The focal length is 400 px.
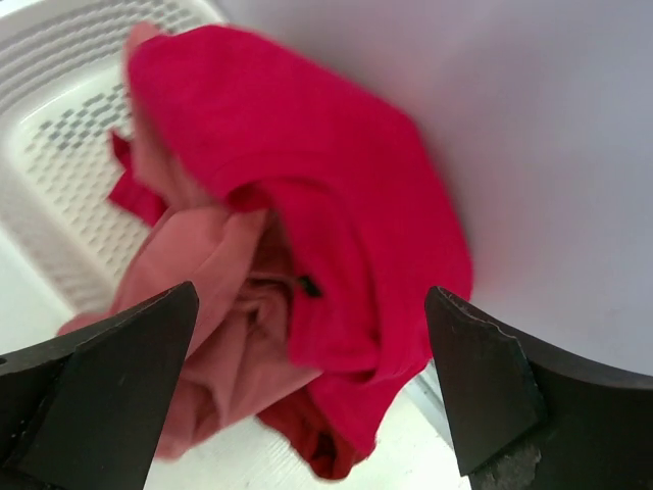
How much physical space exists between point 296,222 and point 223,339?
0.333 ft

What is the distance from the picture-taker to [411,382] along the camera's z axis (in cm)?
44.1

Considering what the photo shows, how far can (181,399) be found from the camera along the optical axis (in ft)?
0.80

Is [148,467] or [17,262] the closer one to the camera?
[148,467]

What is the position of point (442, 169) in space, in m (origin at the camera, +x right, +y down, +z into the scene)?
(0.083, -0.058, 0.287)

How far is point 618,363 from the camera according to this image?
276 mm

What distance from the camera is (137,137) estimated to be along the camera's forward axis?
0.875 ft

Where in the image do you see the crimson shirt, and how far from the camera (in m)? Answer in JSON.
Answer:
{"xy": [347, 184], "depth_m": 0.228}

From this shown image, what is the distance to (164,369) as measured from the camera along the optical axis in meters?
0.12

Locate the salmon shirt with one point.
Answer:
(205, 307)

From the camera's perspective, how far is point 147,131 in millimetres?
262

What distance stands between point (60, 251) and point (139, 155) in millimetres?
129

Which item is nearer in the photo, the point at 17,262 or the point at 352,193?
the point at 352,193

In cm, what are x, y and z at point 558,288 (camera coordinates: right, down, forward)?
(16.0, 2.6, 27.4)

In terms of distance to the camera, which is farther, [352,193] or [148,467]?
[352,193]

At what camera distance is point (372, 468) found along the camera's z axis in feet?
1.34

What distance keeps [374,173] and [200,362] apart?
0.515ft

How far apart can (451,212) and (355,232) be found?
0.08 m

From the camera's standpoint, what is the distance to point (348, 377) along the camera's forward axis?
0.28 metres
